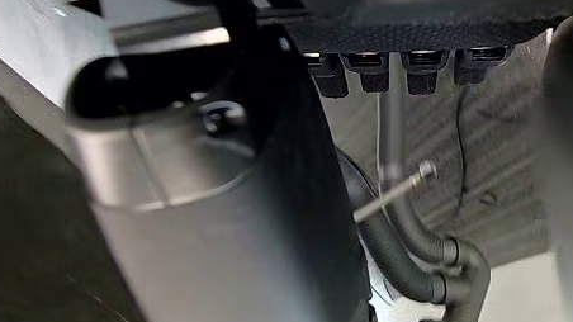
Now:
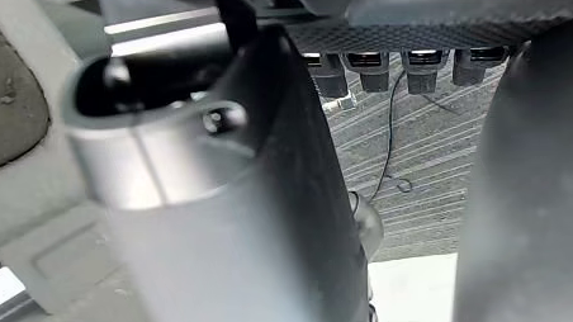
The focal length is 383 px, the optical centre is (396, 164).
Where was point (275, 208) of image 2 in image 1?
on the gripper
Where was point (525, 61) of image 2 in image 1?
on the gripper
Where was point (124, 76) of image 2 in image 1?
on the gripper
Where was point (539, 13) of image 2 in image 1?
on the gripper
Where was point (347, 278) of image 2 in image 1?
on the gripper
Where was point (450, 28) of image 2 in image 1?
on the gripper
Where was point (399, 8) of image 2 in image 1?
on the gripper
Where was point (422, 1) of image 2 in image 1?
on the gripper
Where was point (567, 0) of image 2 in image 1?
on the gripper
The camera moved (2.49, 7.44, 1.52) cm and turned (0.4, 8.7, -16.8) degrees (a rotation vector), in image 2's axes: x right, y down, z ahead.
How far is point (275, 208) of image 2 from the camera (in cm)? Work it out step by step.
Match in image 1: it moves with the camera, so can't triangulate
Depth ≈ 5.0 cm
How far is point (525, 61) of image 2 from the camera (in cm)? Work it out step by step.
Match in image 1: it moves with the camera, so can't triangulate
Depth ≈ 8.6 cm
